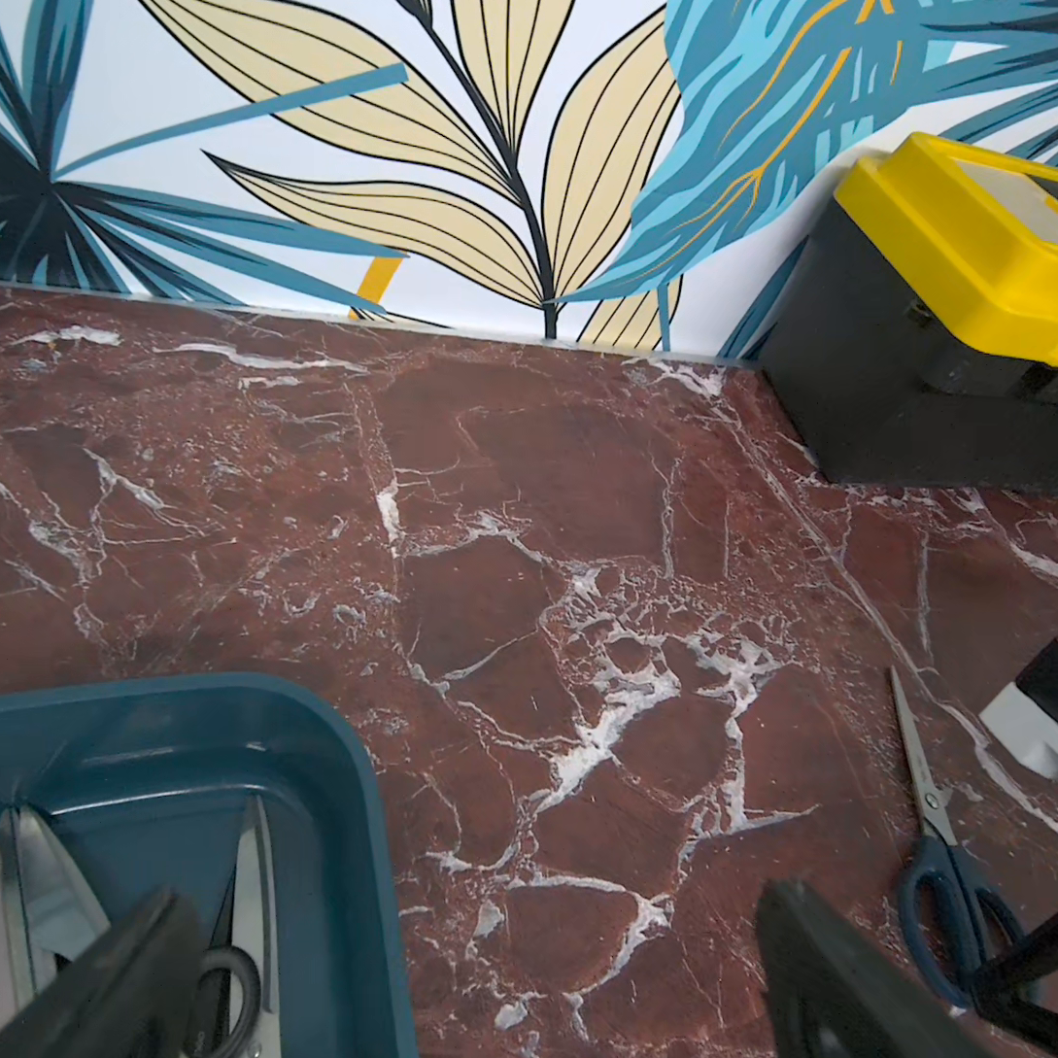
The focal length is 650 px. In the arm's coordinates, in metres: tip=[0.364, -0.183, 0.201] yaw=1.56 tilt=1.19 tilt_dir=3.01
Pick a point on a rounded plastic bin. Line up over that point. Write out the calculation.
Rounded plastic bin: at (168, 695)
Where the gripper would land: (332, 1036)
Error right in the picture ≈ -0.074 m
Error up in the picture ≈ 0.084 m
Picture right, in the arm's axes = (cos(yaw), sin(yaw)) = (cos(1.56), sin(1.56)) = (0.011, 1.000)
Picture up, in the arm's axes = (-sin(yaw), cos(yaw)) = (-1.000, 0.011)
Move = error right * picture right + error up * picture up = -0.074 * (0.011, 1.000) + 0.084 * (-1.000, 0.011) = (-0.085, -0.073) m
Target = tip + move = (0.364, -0.183) + (-0.085, -0.073) = (0.279, -0.256) m
Distance to move = sqrt((-0.085)^2 + (-0.073)^2) = 0.112 m
Already lined up (within 0.02 m)? 0.112 >= 0.02, so no
